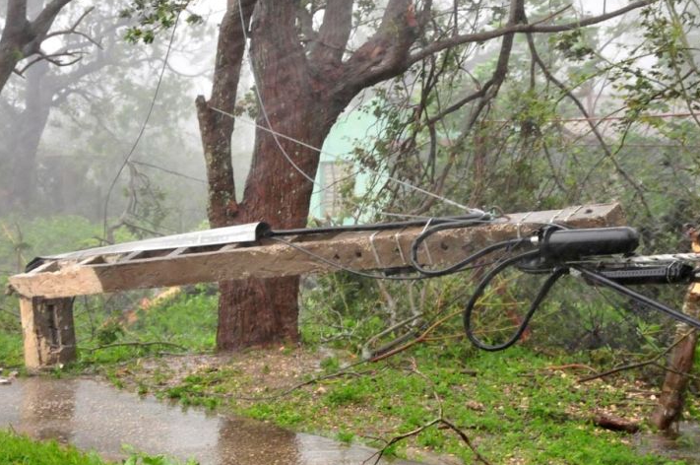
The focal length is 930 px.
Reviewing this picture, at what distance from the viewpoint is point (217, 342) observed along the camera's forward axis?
32.8ft

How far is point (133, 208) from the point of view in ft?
57.1

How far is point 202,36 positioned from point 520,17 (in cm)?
1875

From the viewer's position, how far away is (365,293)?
33.2 feet

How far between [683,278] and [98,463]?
358cm

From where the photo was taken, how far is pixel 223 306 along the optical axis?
9.85 metres

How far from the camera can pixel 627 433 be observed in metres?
6.88

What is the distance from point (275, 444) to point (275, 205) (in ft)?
12.0

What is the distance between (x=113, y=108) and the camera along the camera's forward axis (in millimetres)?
27785

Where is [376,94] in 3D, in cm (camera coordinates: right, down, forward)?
(31, -160, 1077)

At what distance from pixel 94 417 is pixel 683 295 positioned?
5.46 meters

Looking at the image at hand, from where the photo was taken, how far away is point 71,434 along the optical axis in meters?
6.71

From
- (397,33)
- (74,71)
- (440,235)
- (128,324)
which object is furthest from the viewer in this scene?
(74,71)

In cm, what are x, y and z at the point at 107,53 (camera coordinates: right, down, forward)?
(-715, -527, 2758)

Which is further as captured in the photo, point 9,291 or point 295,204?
point 295,204

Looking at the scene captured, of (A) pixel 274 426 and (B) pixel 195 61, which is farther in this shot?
(B) pixel 195 61

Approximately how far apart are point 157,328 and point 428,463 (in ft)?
25.9

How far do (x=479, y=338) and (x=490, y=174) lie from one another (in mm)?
1915

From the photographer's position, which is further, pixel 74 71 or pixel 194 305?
pixel 74 71

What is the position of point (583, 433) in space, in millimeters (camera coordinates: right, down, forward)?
(1675, 1445, 6637)

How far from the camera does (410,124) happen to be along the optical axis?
10615 millimetres

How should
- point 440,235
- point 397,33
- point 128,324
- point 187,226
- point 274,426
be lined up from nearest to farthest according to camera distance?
point 440,235 < point 274,426 < point 397,33 < point 128,324 < point 187,226

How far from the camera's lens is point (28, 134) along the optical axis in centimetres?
2705
